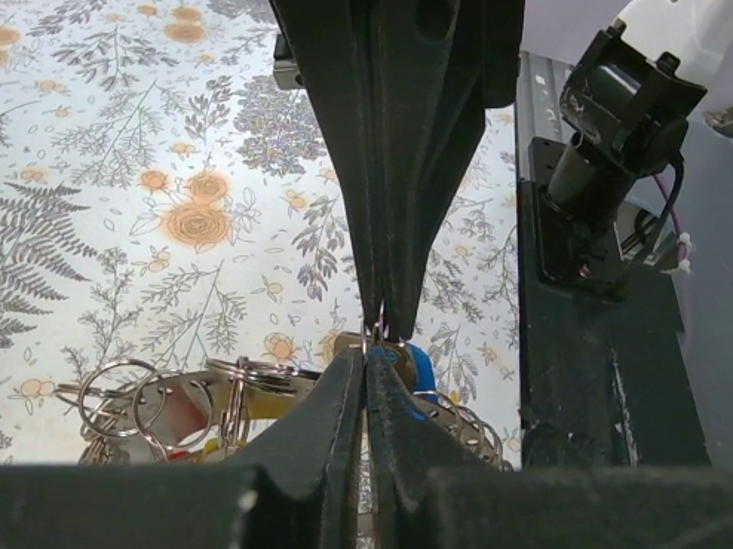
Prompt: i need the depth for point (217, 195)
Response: ~17.0 inches

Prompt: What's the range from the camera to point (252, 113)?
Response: ~20.3 inches

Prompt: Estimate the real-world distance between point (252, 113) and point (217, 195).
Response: ~4.6 inches

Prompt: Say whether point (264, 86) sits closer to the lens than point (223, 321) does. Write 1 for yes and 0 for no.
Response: 0

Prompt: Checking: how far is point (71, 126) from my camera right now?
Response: ~17.8 inches

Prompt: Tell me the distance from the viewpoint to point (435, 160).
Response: ~6.2 inches

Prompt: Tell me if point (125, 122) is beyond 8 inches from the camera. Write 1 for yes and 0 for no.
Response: 1

